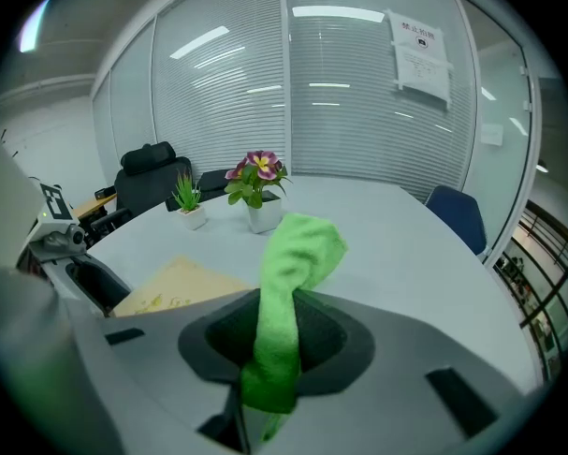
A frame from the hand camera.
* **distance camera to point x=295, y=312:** 101 mm
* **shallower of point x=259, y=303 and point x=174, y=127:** point x=259, y=303
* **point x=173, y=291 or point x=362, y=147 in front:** point x=173, y=291
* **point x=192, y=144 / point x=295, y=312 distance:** 1107 mm
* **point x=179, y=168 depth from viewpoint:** 769 mm
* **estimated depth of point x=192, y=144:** 761 mm
